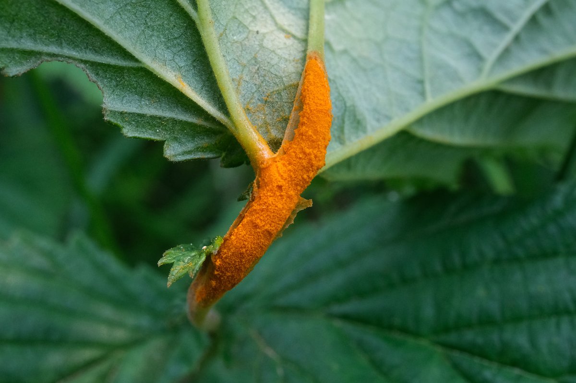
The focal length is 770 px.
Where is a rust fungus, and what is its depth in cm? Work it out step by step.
Position in the image: (271, 190)
Opposite edges: (193, 315), (324, 68)
Apparent size = √((324 − 193)² + (315 − 68)²) = 280 px
Actual size ≈ 3.3 cm
Distance from the camera = focal length × actual size / apparent size = 770 × 3.3 / 280 = 9.1 cm
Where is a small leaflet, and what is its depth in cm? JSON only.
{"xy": [187, 259], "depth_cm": 8.7}
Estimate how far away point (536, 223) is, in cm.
11.5
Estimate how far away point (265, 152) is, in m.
0.093
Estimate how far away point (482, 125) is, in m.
0.125
